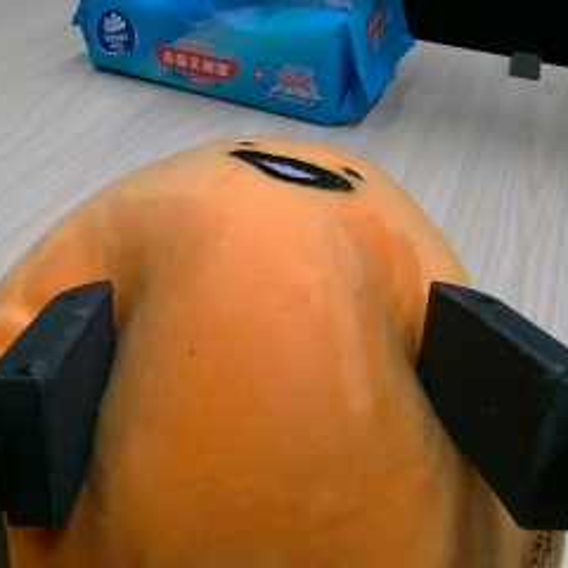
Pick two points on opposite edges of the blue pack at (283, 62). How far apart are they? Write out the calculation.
Real size ≈ 20.9 cm
Opposite edges: (93, 62), (396, 62)
Apparent size = 396 - 93 = 303 px
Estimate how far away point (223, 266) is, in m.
0.09
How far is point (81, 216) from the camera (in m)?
0.11
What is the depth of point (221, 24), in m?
0.31
